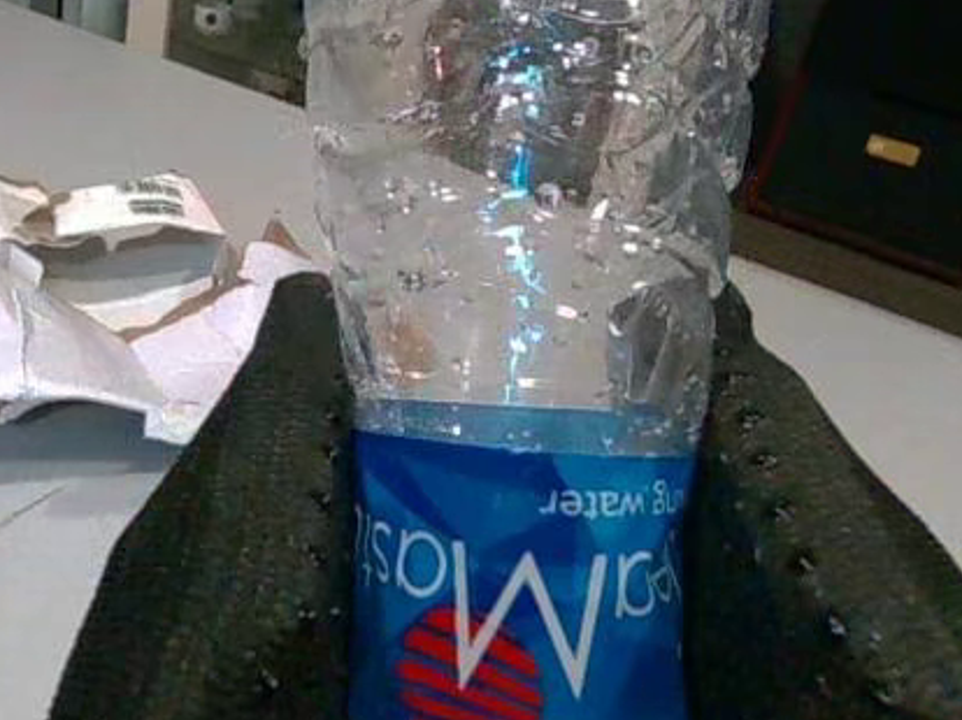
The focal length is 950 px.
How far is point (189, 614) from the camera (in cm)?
5.6
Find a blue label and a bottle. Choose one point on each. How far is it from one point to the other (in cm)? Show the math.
Blue label: pixel (519, 574), depth ~ 6.3 cm
Bottle: pixel (512, 291), depth ~ 6.9 cm
Difference across the image ~ 1.9 cm
Depth difference = 6.9 - 6.3 = 0.6 cm
Distance = sqrt(difference across the image**2 + depth difference**2) = sqrt(1.9**2 + 0.6**2) = 2.0 cm
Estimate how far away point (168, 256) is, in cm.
42.6
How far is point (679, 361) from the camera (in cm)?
7.0
